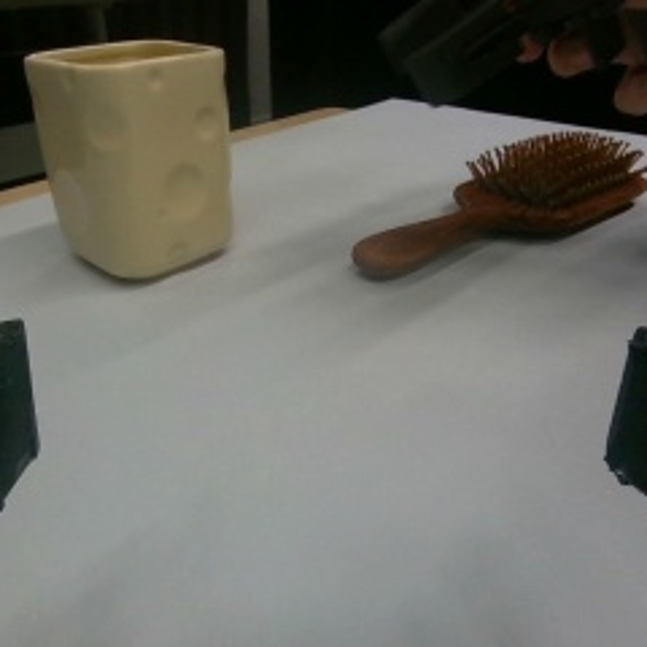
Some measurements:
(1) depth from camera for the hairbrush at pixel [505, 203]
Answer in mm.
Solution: 368
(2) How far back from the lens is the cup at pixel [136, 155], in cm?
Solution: 28.0
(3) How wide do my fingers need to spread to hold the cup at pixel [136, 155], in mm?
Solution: 97
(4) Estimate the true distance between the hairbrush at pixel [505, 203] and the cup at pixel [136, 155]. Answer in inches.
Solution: 9.1
